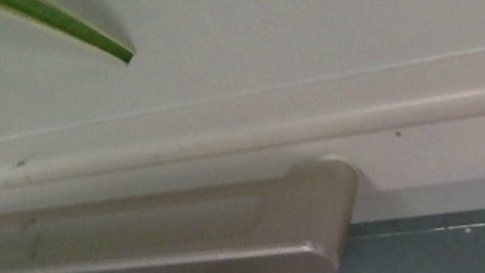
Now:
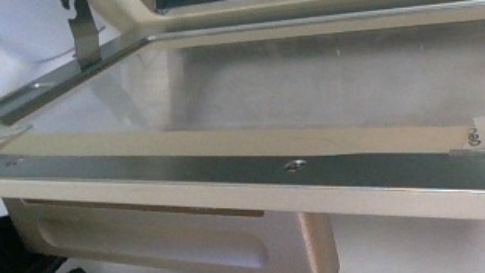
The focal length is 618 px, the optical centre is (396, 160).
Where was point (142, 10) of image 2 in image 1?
out of view
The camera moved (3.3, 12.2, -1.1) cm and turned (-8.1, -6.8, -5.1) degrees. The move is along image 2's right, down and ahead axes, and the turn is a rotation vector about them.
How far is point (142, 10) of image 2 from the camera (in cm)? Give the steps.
Match in image 1: out of view, so can't triangulate
Depth by eye ≈ 34.2 cm
